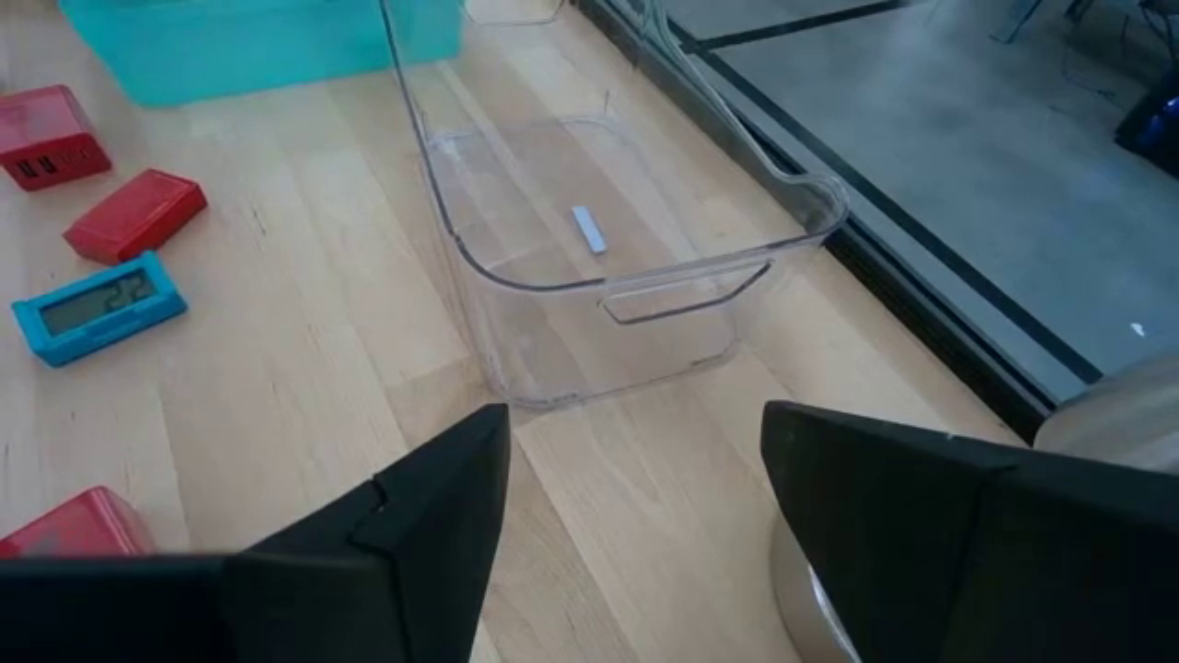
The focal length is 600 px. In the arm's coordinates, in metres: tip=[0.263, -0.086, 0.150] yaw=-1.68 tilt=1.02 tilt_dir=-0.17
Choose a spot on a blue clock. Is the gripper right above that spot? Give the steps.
Blue clock: pixel (80, 319)
Spot straight below the gripper: (572, 627)
Error right in the picture: about -0.242 m
Error up in the picture: about 0.126 m
Picture right, in the arm's axes = (cos(yaw), sin(yaw)) = (cos(-1.68), sin(-1.68)) = (-0.109, -0.994)
Picture up, in the arm's axes = (-sin(yaw), cos(yaw)) = (0.994, -0.109)
Move = error right * picture right + error up * picture up = -0.242 * (-0.109, -0.994) + 0.126 * (0.994, -0.109) = (0.152, 0.227) m
New position = tip + move = (0.263, -0.086) + (0.152, 0.227) = (0.415, 0.141) m
Distance to move = sqrt(0.152^2 + 0.227^2) = 0.273 m
Lined up (within 0.02 m)? 0.273 >= 0.02, so no
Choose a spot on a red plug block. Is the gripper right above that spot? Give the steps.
Red plug block: pixel (50, 153)
Spot straight below the gripper: (572, 627)
Error right in the picture: about -0.306 m
Error up in the picture: about 0.235 m
Picture right, in the arm's axes = (cos(yaw), sin(yaw)) = (cos(-1.68), sin(-1.68)) = (-0.109, -0.994)
Picture up, in the arm's axes = (-sin(yaw), cos(yaw)) = (0.994, -0.109)
Move = error right * picture right + error up * picture up = -0.306 * (-0.109, -0.994) + 0.235 * (0.994, -0.109) = (0.267, 0.279) m
New position = tip + move = (0.263, -0.086) + (0.267, 0.279) = (0.530, 0.193) m
Distance to move = sqrt(0.267^2 + 0.279^2) = 0.386 m
Lined up (within 0.02 m)? 0.386 >= 0.02, so no
